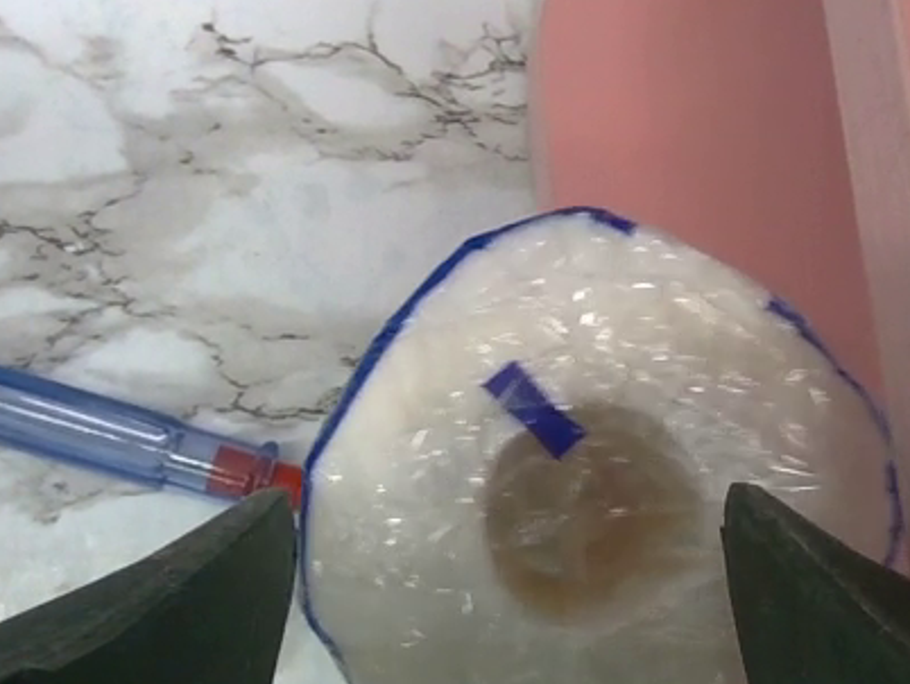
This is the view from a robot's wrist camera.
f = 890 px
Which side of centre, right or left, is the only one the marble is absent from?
right
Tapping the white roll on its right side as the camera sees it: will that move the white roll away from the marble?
no
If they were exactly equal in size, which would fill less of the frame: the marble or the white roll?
the marble
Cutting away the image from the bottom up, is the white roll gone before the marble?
yes
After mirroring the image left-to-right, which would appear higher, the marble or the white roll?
the marble
